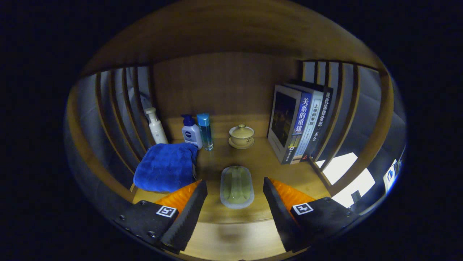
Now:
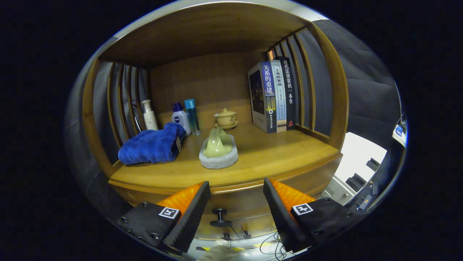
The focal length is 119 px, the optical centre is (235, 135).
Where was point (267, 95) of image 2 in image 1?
[295, 133]
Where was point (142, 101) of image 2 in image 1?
[146, 111]
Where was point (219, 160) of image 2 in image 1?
[239, 208]
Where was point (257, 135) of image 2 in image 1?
[271, 165]
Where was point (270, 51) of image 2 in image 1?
[308, 62]
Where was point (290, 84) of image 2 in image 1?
[321, 122]
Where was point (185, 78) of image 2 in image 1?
[198, 81]
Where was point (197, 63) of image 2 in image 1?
[215, 63]
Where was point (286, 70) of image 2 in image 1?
[325, 106]
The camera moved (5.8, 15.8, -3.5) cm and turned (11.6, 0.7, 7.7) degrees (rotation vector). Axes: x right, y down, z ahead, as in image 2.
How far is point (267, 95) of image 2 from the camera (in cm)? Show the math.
Match in image 1: (295, 133)
Lens distortion: too large to triangulate
Depth by eye ≈ 30.8 cm
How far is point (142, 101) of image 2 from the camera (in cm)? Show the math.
Match in image 1: (146, 111)
Lens distortion: too large to triangulate
Depth by eye ≈ 32.8 cm
